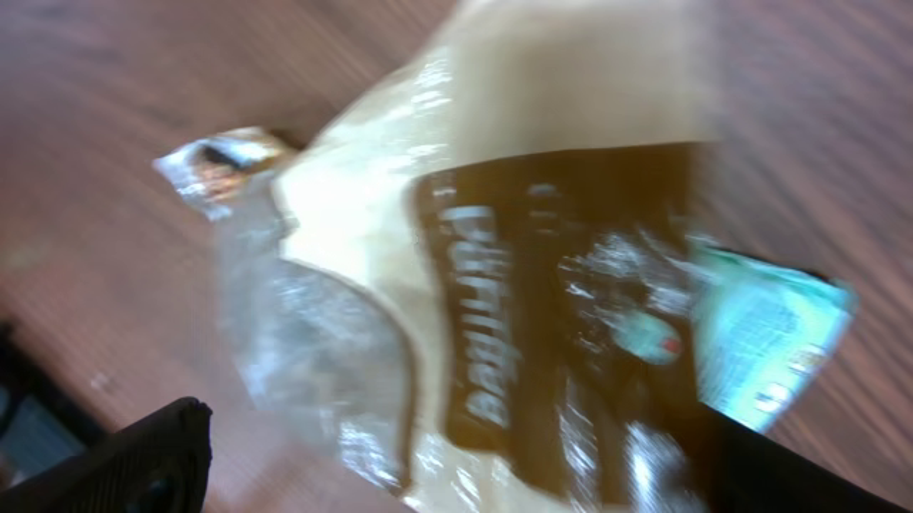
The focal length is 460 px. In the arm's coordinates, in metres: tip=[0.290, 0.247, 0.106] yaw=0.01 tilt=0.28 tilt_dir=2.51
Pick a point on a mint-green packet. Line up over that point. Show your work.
Mint-green packet: at (772, 312)
Spot straight below the gripper: (511, 269)
Gap right in the picture ≈ 0.091 m
Gap up in the picture ≈ -0.001 m
Picture right, in the arm's axes = (cos(yaw), sin(yaw)) = (cos(0.01), sin(0.01)) = (1.000, 0.010)
Picture up, in the arm's axes = (-sin(yaw), cos(yaw)) = (-0.010, 1.000)
Move = gap right × picture right + gap up × picture up = 0.091 × (1.000, 0.010) + (-0.001) × (-0.010, 1.000) = (0.091, 0.000) m
Target = tip + move = (0.290, 0.247) + (0.091, 0.000) = (0.381, 0.247) m
Length of the move = √(0.091² + 0.000²) = 0.091 m
Lined up before the move (within 0.02 m)? 0.091 ≥ 0.02, so no
